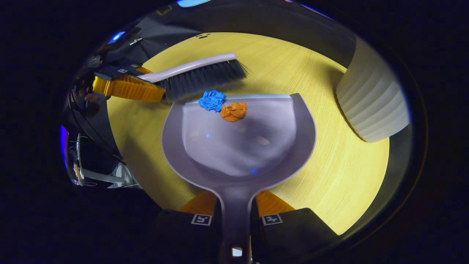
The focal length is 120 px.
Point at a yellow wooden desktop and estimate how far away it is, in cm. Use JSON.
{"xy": [329, 176], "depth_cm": 13.2}
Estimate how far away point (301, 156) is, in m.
0.117
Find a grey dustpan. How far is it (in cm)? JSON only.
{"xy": [242, 146], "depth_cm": 16.1}
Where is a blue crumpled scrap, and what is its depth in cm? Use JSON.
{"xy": [212, 99], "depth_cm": 17.5}
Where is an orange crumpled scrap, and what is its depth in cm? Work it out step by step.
Location: (233, 111)
Endpoints: (220, 113), (246, 110)
Span in the image = sqrt((246 - 220)^2 + (113 - 110)^2) = 26 px
Actual span: about 3.8 cm
Depth = focal length * actual span / span in the image = 120 * 3.8 / 26 = 17.5 cm
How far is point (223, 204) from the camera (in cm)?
9.3
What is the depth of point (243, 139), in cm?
16.4
